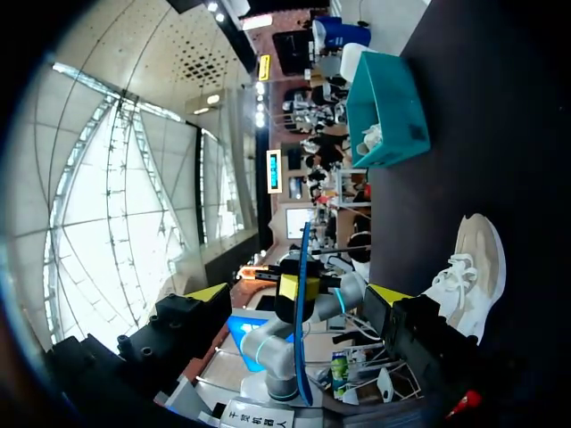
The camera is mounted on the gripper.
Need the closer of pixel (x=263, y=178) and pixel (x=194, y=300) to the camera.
Pixel (x=194, y=300).

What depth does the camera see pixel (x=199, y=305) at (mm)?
70 mm.

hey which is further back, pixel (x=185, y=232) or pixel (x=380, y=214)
Pixel (x=185, y=232).

